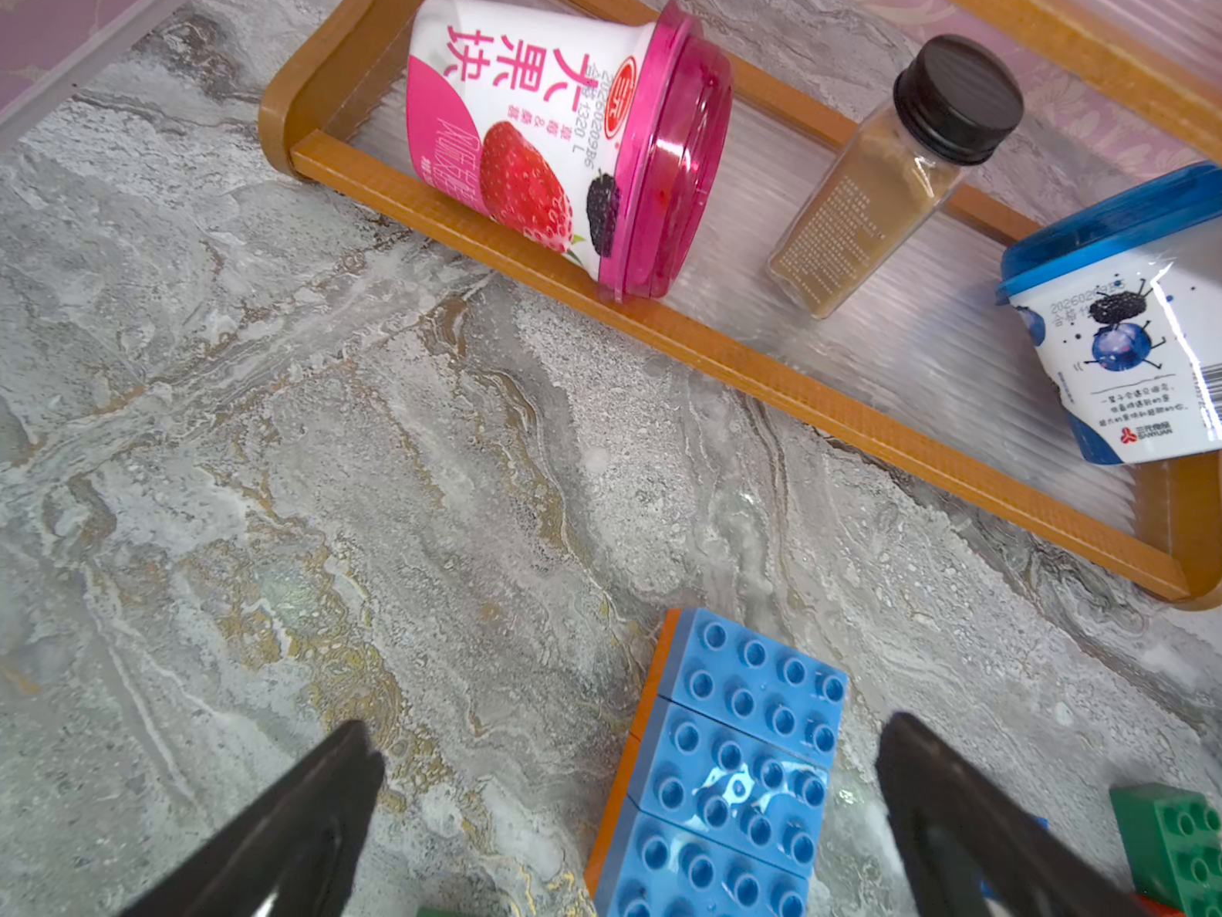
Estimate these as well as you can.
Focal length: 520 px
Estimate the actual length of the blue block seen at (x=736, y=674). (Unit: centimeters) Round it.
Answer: 7 cm.
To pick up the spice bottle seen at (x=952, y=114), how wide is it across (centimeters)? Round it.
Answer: 4 cm.
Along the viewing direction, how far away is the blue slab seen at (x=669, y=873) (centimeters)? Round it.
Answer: 16 cm.
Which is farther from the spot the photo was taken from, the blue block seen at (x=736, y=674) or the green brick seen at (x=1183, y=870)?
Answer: The green brick.
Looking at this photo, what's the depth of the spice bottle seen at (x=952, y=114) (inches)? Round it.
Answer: 7 in.
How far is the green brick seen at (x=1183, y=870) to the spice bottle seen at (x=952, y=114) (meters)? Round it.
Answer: 0.31 m.
